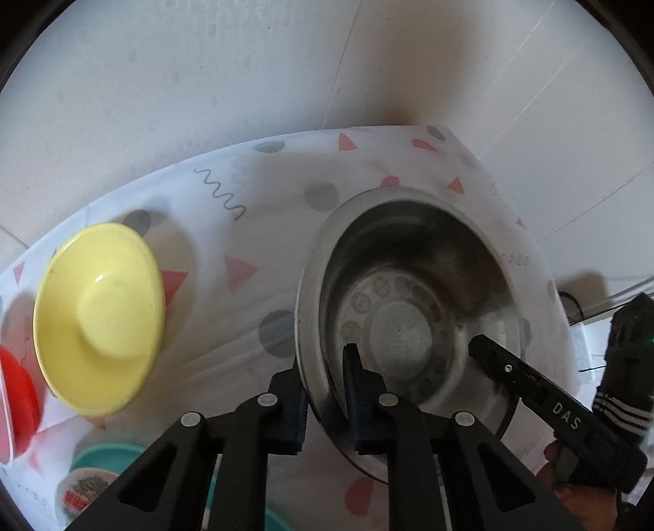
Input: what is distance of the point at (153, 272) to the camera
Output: about 10.7 cm
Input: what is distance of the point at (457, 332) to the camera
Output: about 17.1 cm
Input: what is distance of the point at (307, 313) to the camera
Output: about 9.6 cm
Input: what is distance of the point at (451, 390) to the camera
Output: about 15.3 cm
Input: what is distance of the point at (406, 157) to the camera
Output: about 23.3 cm
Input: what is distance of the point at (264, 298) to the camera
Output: about 15.7 cm
